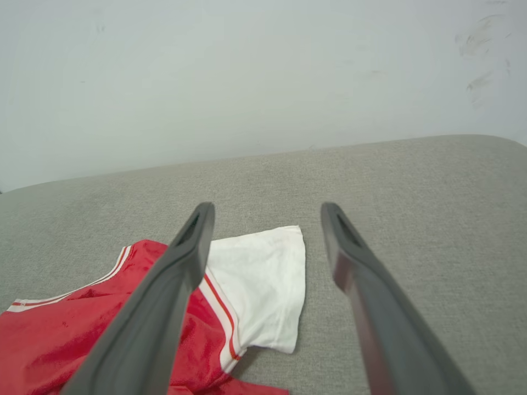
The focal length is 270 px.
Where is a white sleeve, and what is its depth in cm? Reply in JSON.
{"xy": [256, 261], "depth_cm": 27.7}
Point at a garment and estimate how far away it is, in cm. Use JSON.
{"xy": [15, 353], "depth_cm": 21.4}
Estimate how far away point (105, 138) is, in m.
0.701
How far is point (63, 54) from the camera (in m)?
0.580
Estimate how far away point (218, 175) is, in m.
0.451
